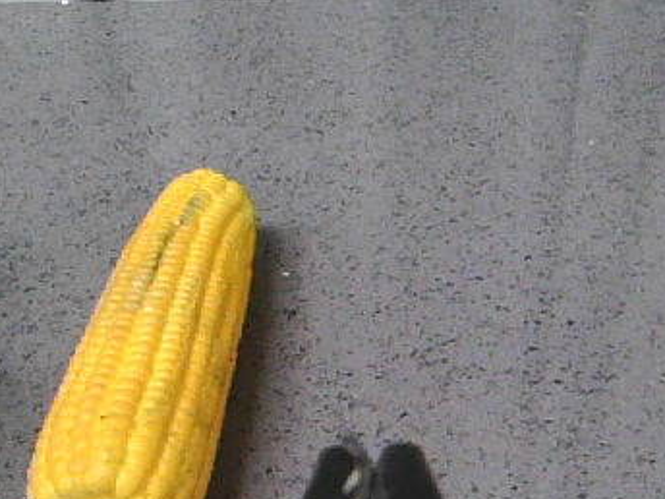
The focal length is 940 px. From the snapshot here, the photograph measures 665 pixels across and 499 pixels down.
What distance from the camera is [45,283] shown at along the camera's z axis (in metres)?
0.383

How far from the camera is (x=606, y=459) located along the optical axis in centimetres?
30.6

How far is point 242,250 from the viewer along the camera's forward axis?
13.59 inches

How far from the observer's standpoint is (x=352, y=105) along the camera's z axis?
18.97 inches

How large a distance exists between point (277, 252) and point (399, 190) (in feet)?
0.219

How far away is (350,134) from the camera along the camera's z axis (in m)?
0.461

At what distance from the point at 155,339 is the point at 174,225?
59mm

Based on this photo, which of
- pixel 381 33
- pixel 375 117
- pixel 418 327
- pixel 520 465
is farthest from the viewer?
pixel 381 33

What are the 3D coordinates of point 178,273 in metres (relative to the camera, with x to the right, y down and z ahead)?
(-0.050, 0.008, 0.312)

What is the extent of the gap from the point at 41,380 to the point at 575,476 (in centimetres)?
18.8

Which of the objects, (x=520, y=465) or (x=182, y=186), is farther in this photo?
(x=182, y=186)

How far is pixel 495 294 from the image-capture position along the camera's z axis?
0.368 m

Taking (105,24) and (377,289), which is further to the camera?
(105,24)

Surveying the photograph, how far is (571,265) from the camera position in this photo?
0.380 m

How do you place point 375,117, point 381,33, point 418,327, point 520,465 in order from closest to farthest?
1. point 520,465
2. point 418,327
3. point 375,117
4. point 381,33

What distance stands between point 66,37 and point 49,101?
0.228ft

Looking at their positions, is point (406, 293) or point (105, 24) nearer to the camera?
point (406, 293)

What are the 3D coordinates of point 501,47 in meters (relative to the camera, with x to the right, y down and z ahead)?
(0.094, -0.112, 0.524)

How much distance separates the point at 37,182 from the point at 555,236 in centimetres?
23.3

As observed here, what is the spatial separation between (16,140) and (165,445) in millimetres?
252

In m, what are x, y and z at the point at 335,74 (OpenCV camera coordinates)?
(0.002, -0.094, 0.507)

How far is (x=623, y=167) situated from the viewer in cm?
43.2

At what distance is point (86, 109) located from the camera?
0.486m
